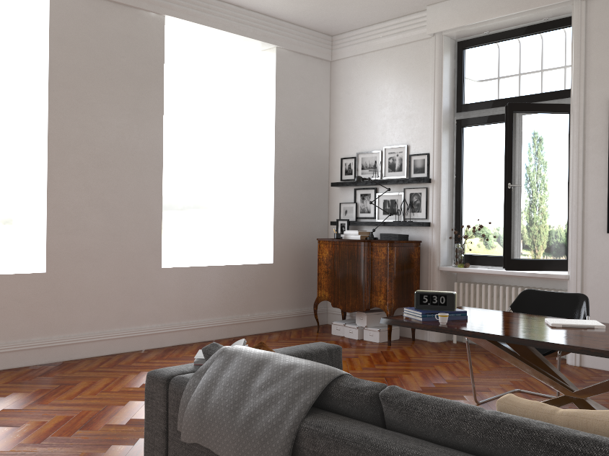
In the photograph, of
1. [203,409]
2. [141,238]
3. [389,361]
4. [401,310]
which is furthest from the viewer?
[401,310]

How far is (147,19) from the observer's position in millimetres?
6890

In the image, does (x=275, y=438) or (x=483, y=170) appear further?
(x=483, y=170)

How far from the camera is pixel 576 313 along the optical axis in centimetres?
494

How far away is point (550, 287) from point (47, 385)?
516cm

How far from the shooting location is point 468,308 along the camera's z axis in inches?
192

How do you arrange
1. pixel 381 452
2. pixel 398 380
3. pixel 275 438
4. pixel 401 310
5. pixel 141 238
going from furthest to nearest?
pixel 401 310 → pixel 141 238 → pixel 398 380 → pixel 275 438 → pixel 381 452

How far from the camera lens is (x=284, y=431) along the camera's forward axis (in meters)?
2.40

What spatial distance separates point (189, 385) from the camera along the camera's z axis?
290 centimetres

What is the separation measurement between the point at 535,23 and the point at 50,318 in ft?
19.6

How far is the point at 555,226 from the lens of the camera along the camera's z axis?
6688 millimetres

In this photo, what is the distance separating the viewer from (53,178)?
620cm

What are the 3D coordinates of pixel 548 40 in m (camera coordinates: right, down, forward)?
(2.65, -2.04, 6.95)

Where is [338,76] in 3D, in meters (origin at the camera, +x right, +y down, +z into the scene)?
(0.46, -2.09, 8.78)

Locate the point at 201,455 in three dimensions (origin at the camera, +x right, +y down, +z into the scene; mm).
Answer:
(-451, 1001, 2809)

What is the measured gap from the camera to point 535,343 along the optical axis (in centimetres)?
353

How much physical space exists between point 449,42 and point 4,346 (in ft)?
19.2

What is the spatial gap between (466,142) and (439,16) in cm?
151

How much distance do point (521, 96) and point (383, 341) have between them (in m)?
3.22

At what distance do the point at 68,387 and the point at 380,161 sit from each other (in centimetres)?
467

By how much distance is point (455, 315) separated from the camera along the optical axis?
427 centimetres

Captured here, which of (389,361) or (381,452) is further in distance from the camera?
(389,361)

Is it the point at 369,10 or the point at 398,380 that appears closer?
the point at 398,380
